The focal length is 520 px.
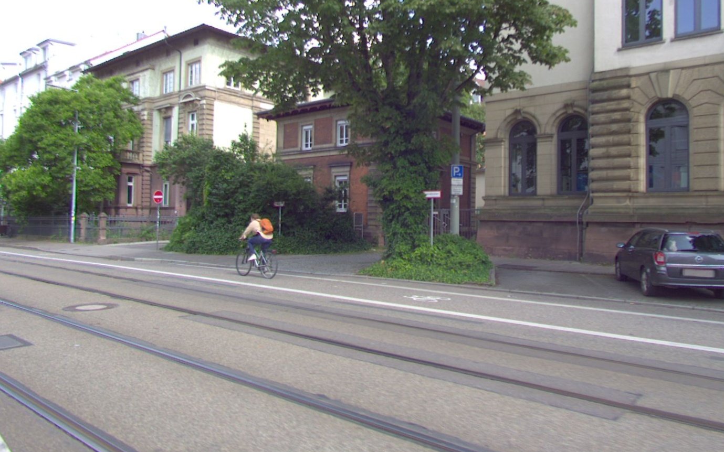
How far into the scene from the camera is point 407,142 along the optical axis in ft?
49.5

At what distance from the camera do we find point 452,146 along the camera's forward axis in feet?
52.7

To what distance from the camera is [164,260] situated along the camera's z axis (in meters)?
20.9

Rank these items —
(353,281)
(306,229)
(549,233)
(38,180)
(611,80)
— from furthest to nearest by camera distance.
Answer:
(38,180), (306,229), (549,233), (611,80), (353,281)

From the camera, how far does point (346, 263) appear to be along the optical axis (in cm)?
1941

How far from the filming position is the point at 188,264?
19.4 metres

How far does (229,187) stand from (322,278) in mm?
9483

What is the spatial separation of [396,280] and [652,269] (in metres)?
6.35

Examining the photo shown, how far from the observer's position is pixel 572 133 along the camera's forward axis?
1922 cm

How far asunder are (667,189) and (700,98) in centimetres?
387

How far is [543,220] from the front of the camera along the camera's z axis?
1924 centimetres

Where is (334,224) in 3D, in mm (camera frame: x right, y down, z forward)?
(-1184, -59, 23281)

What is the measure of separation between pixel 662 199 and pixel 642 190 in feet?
2.20

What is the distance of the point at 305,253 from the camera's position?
72.7 ft

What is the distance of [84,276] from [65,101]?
21.6 m

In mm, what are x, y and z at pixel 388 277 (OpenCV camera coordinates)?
(756, 1389, 14825)

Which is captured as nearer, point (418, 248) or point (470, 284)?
point (470, 284)

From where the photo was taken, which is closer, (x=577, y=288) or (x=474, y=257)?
(x=577, y=288)

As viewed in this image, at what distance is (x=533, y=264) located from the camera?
18.4 metres

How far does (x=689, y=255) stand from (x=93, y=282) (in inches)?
502

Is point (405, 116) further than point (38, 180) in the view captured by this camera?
No

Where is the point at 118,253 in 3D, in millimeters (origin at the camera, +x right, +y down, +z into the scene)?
(-11284, 1220, 25031)

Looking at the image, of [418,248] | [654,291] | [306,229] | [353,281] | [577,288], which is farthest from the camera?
[306,229]
